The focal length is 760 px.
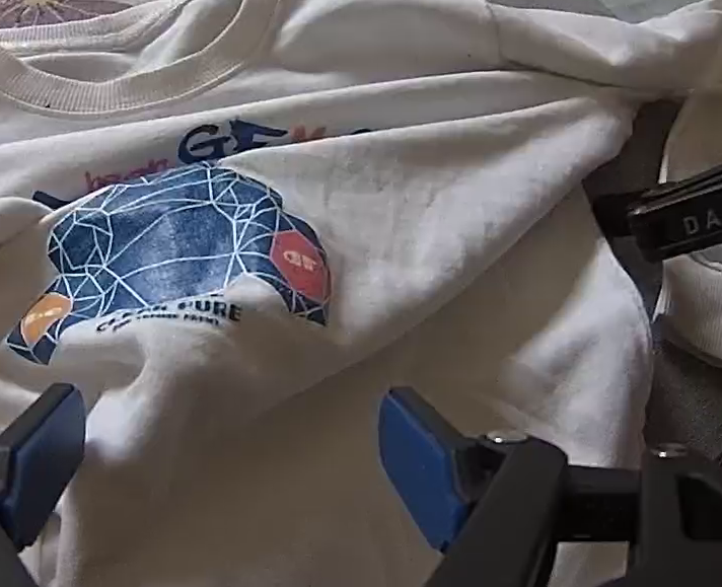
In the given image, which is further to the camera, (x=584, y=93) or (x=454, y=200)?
(x=584, y=93)

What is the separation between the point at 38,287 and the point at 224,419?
0.243 ft

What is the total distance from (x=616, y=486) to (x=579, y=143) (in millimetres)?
246

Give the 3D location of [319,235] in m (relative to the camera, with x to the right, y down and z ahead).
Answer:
(-0.013, -0.019, 0.249)

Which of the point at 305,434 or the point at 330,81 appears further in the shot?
the point at 330,81

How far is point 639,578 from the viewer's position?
0.228 feet

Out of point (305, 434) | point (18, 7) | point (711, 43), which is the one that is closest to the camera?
point (305, 434)

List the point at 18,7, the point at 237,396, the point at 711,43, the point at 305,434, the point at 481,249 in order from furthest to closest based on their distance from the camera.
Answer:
the point at 711,43 → the point at 18,7 → the point at 481,249 → the point at 305,434 → the point at 237,396

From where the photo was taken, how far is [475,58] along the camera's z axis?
337mm

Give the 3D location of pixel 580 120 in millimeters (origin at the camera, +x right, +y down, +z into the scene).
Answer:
(101, -76, 327)

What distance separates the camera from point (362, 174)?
27.0 centimetres

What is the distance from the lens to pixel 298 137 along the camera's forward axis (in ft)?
0.94

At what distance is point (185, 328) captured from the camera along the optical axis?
0.628 ft

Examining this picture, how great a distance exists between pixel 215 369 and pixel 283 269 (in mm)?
38

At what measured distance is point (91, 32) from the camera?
0.32 meters

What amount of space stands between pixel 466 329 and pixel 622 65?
0.16 meters

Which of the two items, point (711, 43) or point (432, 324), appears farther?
point (711, 43)

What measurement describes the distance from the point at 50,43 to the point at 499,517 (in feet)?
1.00

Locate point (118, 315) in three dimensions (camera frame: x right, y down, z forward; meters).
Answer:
(-0.066, 0.007, 0.201)

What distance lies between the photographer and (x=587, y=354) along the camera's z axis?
26.5 centimetres

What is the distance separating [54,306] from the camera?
210 mm

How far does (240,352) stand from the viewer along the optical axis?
0.643ft

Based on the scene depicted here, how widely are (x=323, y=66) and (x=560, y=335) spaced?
0.512 ft
